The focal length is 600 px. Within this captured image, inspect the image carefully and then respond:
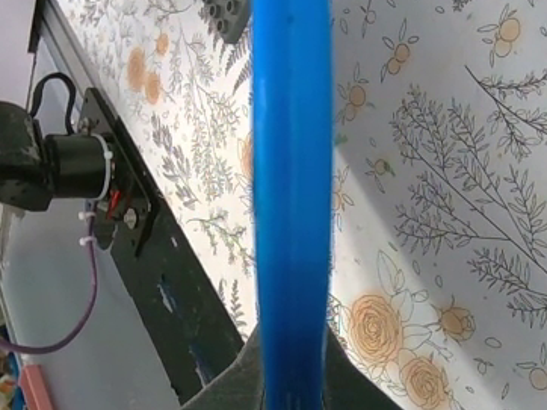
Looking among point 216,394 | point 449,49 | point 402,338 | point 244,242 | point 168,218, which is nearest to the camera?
point 216,394

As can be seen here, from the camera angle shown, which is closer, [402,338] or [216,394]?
[216,394]

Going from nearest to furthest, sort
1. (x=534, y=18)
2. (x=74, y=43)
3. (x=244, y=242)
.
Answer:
(x=534, y=18) < (x=244, y=242) < (x=74, y=43)

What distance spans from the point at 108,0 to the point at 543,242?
51.3 centimetres

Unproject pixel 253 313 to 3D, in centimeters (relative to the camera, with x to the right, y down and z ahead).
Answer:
(-1.4, 7.7, 41.5)

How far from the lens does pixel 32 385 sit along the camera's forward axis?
0.852m

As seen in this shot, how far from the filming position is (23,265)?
0.923 m

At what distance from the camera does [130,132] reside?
0.575m

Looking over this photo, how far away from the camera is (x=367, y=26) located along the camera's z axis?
321mm

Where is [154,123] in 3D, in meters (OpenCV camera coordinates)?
(-0.103, -0.070, 0.532)

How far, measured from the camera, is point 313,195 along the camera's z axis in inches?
2.46

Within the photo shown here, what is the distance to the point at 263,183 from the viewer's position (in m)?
0.062

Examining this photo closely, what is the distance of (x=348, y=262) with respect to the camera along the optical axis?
33.6 cm

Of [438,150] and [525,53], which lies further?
[438,150]

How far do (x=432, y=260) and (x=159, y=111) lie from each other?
316 millimetres

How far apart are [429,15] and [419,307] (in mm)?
142

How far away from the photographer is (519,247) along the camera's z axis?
25.0 centimetres

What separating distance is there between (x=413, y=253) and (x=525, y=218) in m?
0.064

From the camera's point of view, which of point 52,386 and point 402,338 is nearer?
point 402,338

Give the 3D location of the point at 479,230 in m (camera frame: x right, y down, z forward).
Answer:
(0.094, 0.012, 0.265)

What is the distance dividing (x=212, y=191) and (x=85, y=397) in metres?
0.399

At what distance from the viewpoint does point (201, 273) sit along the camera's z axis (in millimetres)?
472

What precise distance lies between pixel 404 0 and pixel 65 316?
62.3 cm
